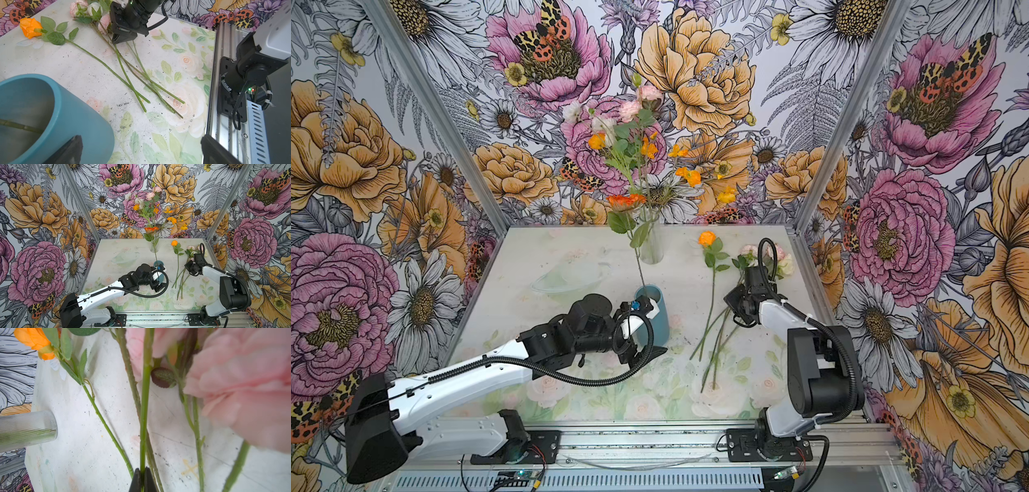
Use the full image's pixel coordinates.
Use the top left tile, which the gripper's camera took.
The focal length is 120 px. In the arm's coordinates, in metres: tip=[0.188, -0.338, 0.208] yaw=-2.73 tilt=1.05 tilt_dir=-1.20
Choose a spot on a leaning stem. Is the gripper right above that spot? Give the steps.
Leaning stem: at (10, 124)
Where the gripper would land: (137, 153)
Gap right in the picture ≈ -0.112 m
Gap up in the picture ≈ 0.013 m
Picture right, in the arm's axes = (cos(yaw), sin(yaw)) = (cos(-2.73), sin(-2.73)) = (-0.916, -0.400)
Picture up, in the arm's axes = (-sin(yaw), cos(yaw)) = (0.400, -0.916)
Move = gap right × picture right + gap up × picture up = -0.112 × (-0.916, -0.400) + 0.013 × (0.400, -0.916) = (0.108, 0.033) m
Target = tip + move = (0.188, -0.338) + (0.108, 0.033) = (0.296, -0.305) m
Distance to move = √(0.108² + 0.033²) = 0.113 m
Lined up (within 0.02 m)? 0.113 ≥ 0.02, so no
